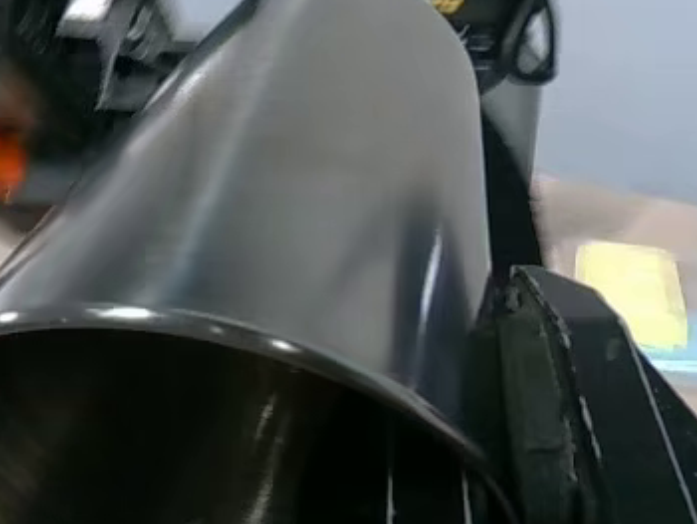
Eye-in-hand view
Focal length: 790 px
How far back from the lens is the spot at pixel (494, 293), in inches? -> 3.6
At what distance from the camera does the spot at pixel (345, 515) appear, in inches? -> 2.4
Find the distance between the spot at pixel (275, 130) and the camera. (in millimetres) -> 81
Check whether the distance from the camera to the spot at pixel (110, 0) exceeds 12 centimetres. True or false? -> true
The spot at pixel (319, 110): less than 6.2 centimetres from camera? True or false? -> false
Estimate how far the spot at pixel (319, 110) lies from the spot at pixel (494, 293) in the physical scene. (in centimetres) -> 2.9
